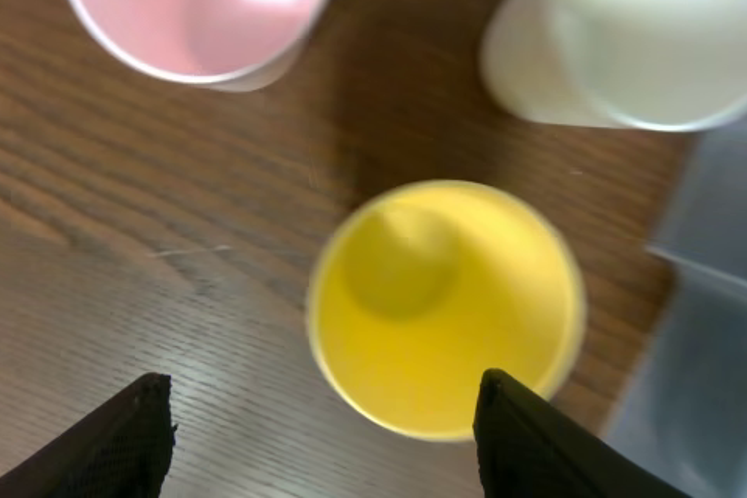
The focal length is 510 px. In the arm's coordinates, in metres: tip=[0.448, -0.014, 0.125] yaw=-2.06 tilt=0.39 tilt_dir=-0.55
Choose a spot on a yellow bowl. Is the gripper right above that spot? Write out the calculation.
Yellow bowl: at (444, 287)
Going straight down, the gripper lands at: (304, 326)
Offset right in the image: about 0.063 m
Offset up in the image: about -0.003 m
Image right, in the arm's axes = (cos(yaw), sin(yaw)) = (cos(-2.06), sin(-2.06)) = (-0.470, -0.883)
Image up, in the arm's axes = (-sin(yaw), cos(yaw)) = (0.883, -0.470)
Move = offset right * image right + offset up * image up = 0.063 * (-0.470, -0.883) + (-0.003) * (0.883, -0.470) = (-0.032, -0.054) m
Target = tip + move = (0.448, -0.014) + (-0.032, -0.054) = (0.416, -0.068) m
Distance to move = sqrt((-0.032)^2 + (-0.054)^2) = 0.063 m
Lined up (within 0.02 m)? 0.063 >= 0.02, so no
